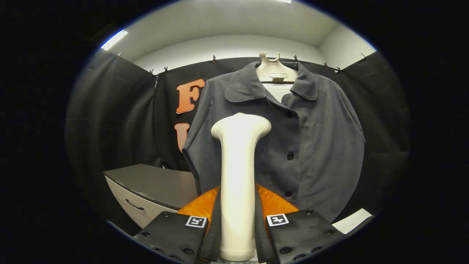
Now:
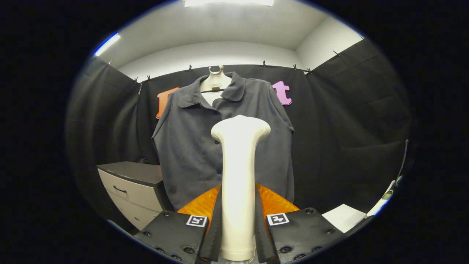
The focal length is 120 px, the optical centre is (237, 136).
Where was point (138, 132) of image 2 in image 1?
[155, 129]
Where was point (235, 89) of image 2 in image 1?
[308, 84]
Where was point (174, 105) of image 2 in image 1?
[218, 98]
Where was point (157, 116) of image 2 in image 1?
[178, 111]
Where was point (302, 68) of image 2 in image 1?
[332, 66]
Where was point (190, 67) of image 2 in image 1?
[214, 58]
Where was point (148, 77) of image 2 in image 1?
[166, 68]
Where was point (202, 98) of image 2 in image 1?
[265, 90]
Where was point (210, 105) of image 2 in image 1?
[279, 102]
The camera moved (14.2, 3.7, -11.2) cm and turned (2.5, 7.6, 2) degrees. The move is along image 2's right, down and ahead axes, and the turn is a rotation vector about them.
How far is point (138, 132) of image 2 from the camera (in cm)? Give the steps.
Same point in image 1: (155, 129)
Lens distortion: too large to triangulate
Depth by eye ~ 95.5 cm
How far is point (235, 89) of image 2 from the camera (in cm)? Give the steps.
Same point in image 1: (308, 84)
Lens distortion: too large to triangulate
Depth by eye ~ 37.1 cm
